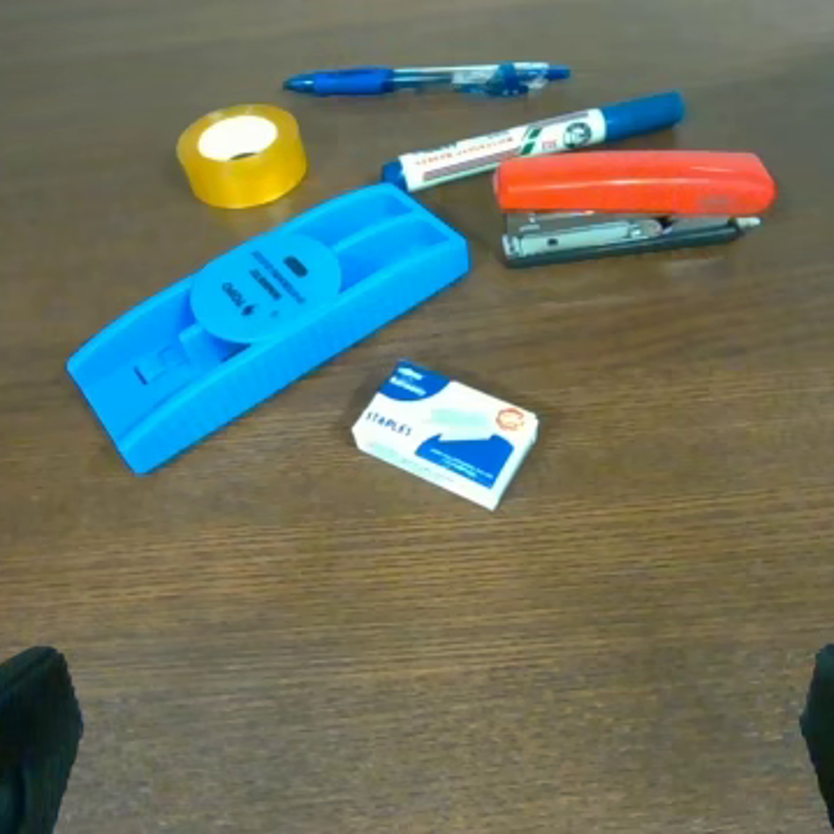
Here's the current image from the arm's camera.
(1) If the red stapler at (601, 205) were moved across to the opposite side of the gripper, which way would it go in the image, left or right?
A: right B: left
Solution: B
(2) Shifting the gripper to the camera's right: is that moving closer to the red stapler at (601, 205)?
A: yes B: no
Solution: A
(3) During a right-to-left gripper sweep in the camera's view, is the yellow tape roll at (242, 151) reached before or after the gripper's present spot?
A: before B: after
Solution: B
(4) Someone behind the camera has a finger on the blue pen at (492, 79). Should I tell them to slide it right or left to reach the yellow tape roll at (242, 151)?
A: right B: left
Solution: B
(5) Swinging the camera right or left: which one points it more at the long blue plastic case at (200, 355)?
A: right B: left
Solution: B
(6) Facing the lens head-on, would the long blue plastic case at (200, 355) be off to your left or right?
A: right B: left
Solution: A
